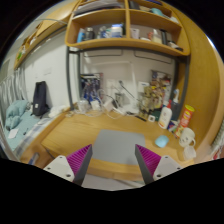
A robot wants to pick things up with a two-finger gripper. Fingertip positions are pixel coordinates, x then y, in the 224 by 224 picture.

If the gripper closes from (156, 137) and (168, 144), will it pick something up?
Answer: Yes

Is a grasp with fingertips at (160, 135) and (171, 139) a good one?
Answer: No

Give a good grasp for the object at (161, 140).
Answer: [[157, 137], [167, 145]]

